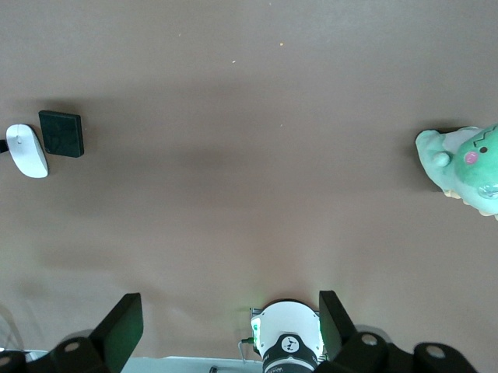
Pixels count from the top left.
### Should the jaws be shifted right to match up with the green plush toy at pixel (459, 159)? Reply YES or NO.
YES

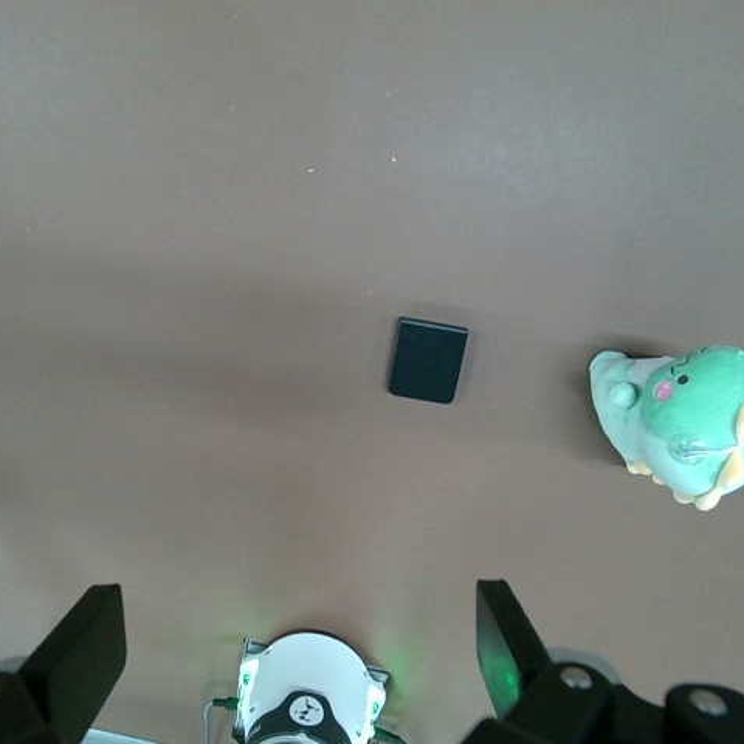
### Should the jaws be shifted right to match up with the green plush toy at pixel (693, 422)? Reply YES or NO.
YES

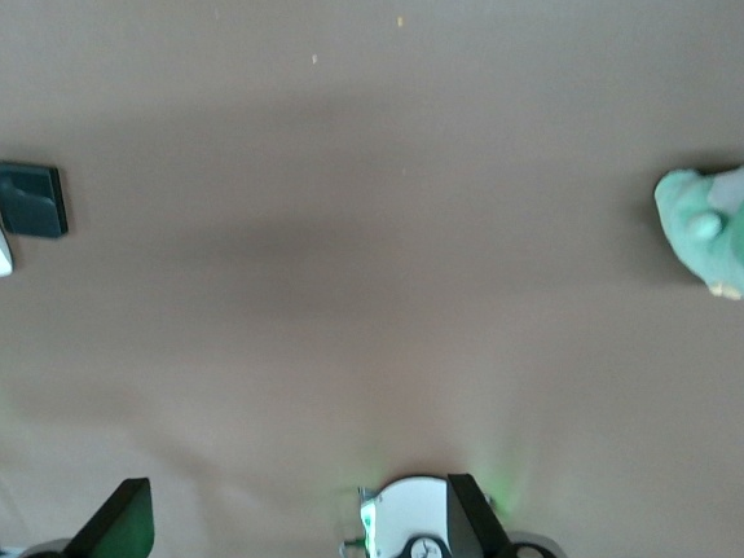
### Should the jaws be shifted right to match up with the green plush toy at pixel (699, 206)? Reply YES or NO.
YES

